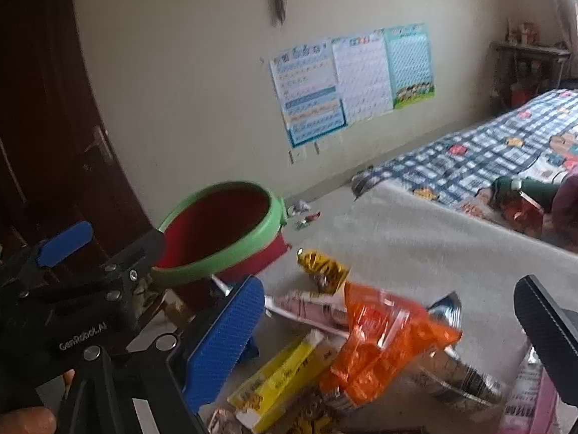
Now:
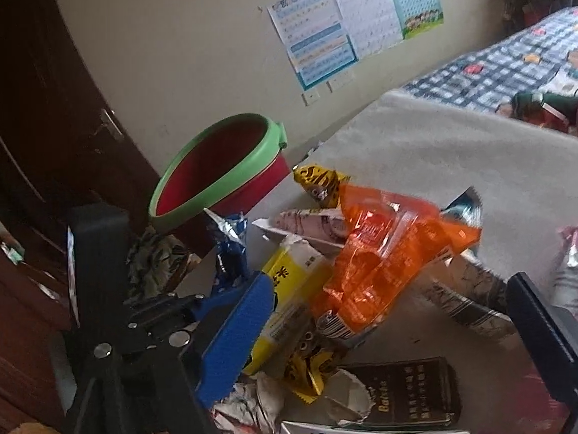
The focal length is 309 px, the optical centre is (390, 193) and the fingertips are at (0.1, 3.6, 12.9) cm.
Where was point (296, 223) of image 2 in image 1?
[299, 307]
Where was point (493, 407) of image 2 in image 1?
out of view
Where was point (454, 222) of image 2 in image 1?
[439, 322]
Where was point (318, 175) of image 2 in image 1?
[320, 263]
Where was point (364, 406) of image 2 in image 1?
out of view
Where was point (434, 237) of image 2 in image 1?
[424, 335]
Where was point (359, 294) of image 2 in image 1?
[362, 377]
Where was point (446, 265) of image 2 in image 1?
[431, 357]
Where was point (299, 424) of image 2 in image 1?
out of view
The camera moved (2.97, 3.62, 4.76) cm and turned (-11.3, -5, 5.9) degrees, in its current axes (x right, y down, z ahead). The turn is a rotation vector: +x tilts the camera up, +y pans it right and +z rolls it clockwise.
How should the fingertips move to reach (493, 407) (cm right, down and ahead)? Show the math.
Match in image 1: out of view, so can't triangulate
Estimated depth ≈ 16.0 cm
Right of the camera ≈ 6.8 cm
Down from the camera ≈ 14.2 cm
Offset = (right, down, depth) - fingertips = (6.8, 14.2, 16.0) - (0.1, 3.6, 12.9) = (6.7, 10.6, 3.1) cm
Between the fingers? no
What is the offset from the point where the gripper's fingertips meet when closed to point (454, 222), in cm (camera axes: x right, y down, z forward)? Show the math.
Match in image 1: (439, 322)
Lens distortion: too large to triangulate
Estimated depth ≈ 21.8 cm
Right of the camera = (x - centre x) × depth / focal length = (454 - 390) × 21.8 / 309 = 4.5 cm
Down from the camera = (y - centre y) × depth / focal length = (222 - 193) × 21.8 / 309 = 2.0 cm
Offset = (right, down, depth) - fingertips = (4.5, 2.0, 21.8) - (0.1, 3.6, 12.9) = (4.4, -1.6, 8.9) cm
Between the fingers? no
